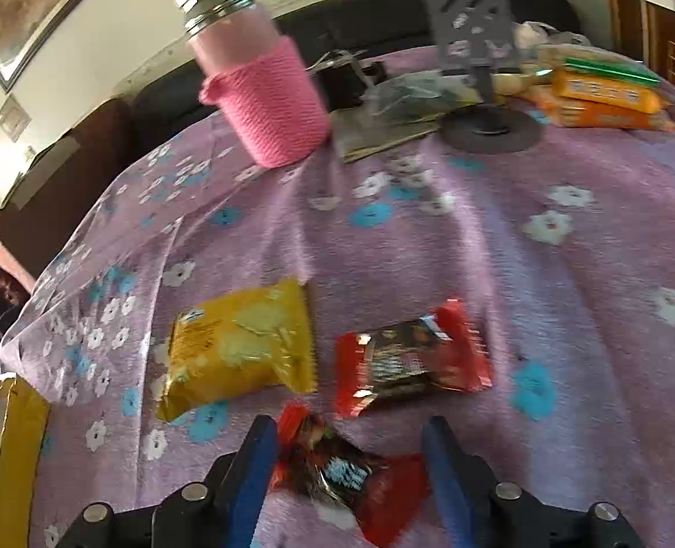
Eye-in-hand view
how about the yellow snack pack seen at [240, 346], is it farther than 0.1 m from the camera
Yes.

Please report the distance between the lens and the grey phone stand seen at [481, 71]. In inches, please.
8.3 in.

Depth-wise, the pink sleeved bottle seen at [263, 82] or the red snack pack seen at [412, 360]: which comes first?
The red snack pack.

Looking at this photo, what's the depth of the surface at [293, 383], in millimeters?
138 mm.

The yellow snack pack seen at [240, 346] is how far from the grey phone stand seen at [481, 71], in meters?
0.239 m.

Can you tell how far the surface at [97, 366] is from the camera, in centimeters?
22.1 cm.

